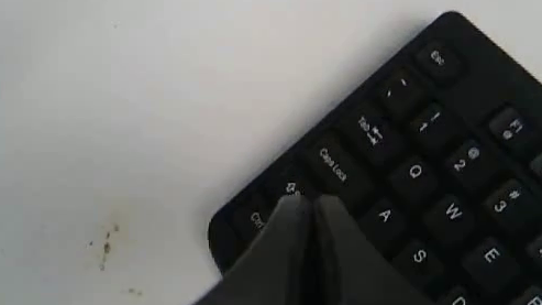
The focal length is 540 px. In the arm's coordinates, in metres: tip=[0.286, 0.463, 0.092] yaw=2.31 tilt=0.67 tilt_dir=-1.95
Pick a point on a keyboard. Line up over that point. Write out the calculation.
Keyboard: pixel (488, 194)
Spot straight below the gripper: (387, 256)
Gap right in the image ≈ 0.039 m
Gap up in the image ≈ 0.022 m
Image right, in the arm's axes = (cos(yaw), sin(yaw)) = (cos(2.31), sin(2.31)) = (-0.674, 0.739)
Image up, in the arm's axes = (-sin(yaw), cos(yaw)) = (-0.739, -0.674)
Move = gap right · image right + gap up · image up = 0.039 · (-0.674, 0.739) + 0.022 · (-0.739, -0.674) = (-0.043, 0.014) m
New position = tip + move = (0.286, 0.463) + (-0.043, 0.014) = (0.243, 0.477) m
Length of the move = √((-0.043)² + 0.014²) = 0.045 m
Lined up already (within 0.02 m)? 0.045 ≥ 0.02, so no
